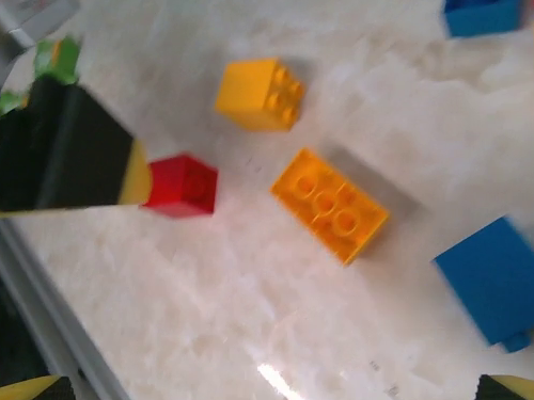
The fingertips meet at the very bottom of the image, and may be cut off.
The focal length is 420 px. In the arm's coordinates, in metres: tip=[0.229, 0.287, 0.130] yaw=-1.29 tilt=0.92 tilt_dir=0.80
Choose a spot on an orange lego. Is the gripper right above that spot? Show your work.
Orange lego: at (330, 205)
Going straight down, the gripper lands at: (419, 385)
Error right in the picture ~ -0.030 m
Error up in the picture ~ 0.088 m
Picture right, in the arm's axes = (cos(yaw), sin(yaw)) = (cos(-1.29), sin(-1.29)) = (0.277, -0.961)
Picture up, in the arm's axes = (-sin(yaw), cos(yaw)) = (0.961, 0.277)
Move = error right * picture right + error up * picture up = -0.030 * (0.277, -0.961) + 0.088 * (0.961, 0.277) = (0.076, 0.053) m
Goal = tip + move = (0.229, 0.287) + (0.076, 0.053) = (0.305, 0.340) m
Length of the move = sqrt(0.076**2 + 0.053**2) = 0.093 m
Lined up (within 0.02 m)? 0.093 >= 0.02, so no
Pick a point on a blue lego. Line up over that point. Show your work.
Blue lego: at (504, 281)
Going straight down, the gripper lands at: (419, 385)
Error right in the picture ~ 0.043 m
Error up in the picture ~ 0.037 m
Picture right, in the arm's axes = (cos(yaw), sin(yaw)) = (cos(-1.29), sin(-1.29)) = (0.277, -0.961)
Picture up, in the arm's axes = (-sin(yaw), cos(yaw)) = (0.961, 0.277)
Move = error right * picture right + error up * picture up = 0.043 * (0.277, -0.961) + 0.037 * (0.961, 0.277) = (0.047, -0.031) m
Goal = tip + move = (0.229, 0.287) + (0.047, -0.031) = (0.276, 0.256) m
Length of the move = sqrt(0.047**2 + (-0.031)**2) = 0.056 m
Lined up already (within 0.02 m)? 0.056 >= 0.02, so no
